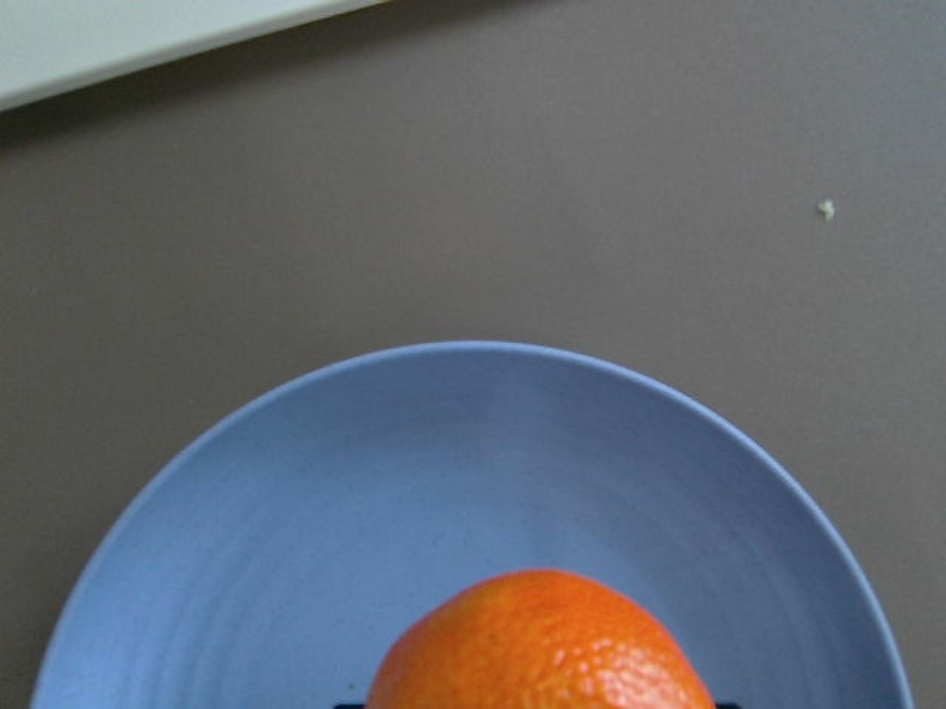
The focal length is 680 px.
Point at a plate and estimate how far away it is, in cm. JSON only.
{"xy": [402, 476], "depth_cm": 20.3}
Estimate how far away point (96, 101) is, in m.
0.221
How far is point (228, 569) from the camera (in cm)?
19.3
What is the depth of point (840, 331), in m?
0.218
